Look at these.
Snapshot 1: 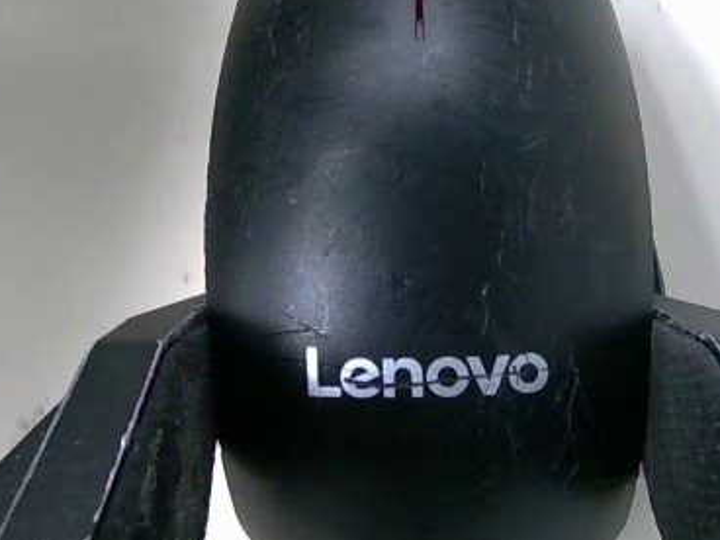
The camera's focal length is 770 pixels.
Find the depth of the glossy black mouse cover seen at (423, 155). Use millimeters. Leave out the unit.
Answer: 86
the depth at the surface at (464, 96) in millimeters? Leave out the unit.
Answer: 89
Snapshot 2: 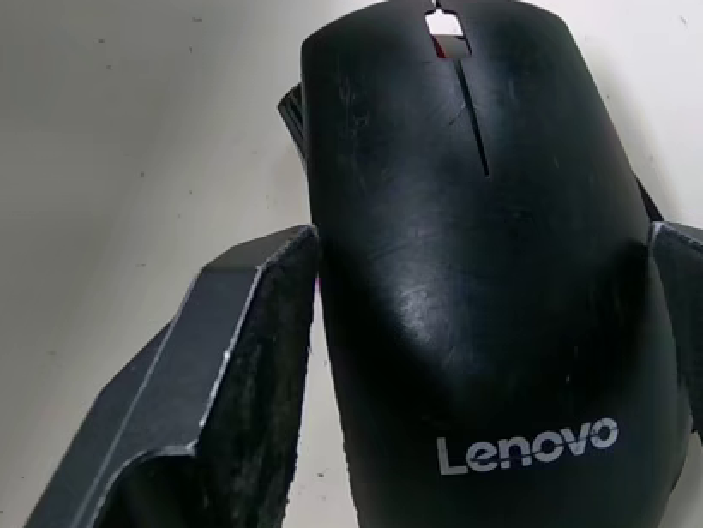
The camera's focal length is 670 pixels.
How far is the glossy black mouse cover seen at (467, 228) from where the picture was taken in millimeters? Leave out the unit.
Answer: 99
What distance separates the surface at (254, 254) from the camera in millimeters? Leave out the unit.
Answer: 86
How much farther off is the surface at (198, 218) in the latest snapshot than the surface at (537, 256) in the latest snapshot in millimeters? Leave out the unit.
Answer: 58
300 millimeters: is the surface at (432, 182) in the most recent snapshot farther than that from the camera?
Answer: No.
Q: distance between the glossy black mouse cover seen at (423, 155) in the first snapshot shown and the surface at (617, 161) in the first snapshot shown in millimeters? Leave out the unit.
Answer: 25
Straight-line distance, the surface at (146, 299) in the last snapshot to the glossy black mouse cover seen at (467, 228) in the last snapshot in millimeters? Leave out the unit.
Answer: 77
